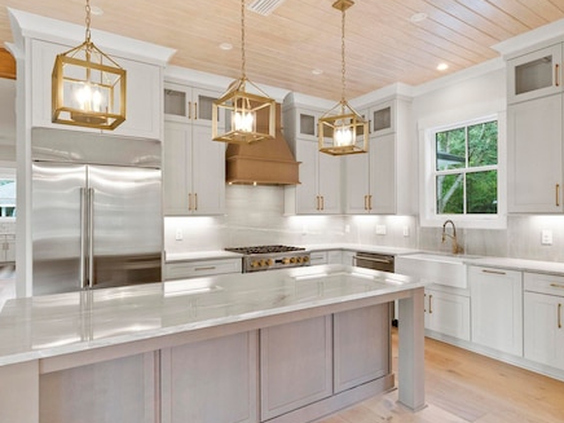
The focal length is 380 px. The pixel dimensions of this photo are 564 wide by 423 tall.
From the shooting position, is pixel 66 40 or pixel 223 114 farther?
pixel 223 114

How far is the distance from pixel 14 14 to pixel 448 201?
4.52 meters

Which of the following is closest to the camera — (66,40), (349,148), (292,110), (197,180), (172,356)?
(172,356)

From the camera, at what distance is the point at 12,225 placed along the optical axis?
31.7 ft

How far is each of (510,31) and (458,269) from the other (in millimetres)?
2176

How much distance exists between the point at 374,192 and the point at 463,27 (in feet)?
7.14

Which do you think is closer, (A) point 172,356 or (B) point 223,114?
(A) point 172,356

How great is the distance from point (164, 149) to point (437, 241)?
10.7ft

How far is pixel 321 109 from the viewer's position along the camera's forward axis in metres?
5.17

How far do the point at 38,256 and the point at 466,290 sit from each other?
3.80 metres

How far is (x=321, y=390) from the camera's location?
2.47 meters

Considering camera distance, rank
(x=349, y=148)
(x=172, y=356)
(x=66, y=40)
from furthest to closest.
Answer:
(x=66, y=40), (x=349, y=148), (x=172, y=356)

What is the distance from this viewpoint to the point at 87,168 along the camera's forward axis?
316 centimetres

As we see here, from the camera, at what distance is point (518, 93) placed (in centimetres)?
352

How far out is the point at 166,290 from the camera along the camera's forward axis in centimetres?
219

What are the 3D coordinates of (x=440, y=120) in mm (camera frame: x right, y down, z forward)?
(1867, -1066, 4463)

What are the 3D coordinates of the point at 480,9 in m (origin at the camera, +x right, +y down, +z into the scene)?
(1.51, -1.54, 2.88)

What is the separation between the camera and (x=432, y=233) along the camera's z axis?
4541 millimetres

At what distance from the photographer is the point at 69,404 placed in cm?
165

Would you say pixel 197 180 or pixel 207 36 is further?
pixel 197 180

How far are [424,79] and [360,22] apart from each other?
1740 mm

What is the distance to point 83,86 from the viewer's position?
166cm

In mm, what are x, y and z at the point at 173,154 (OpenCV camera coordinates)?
(-1157, -609, 4037)
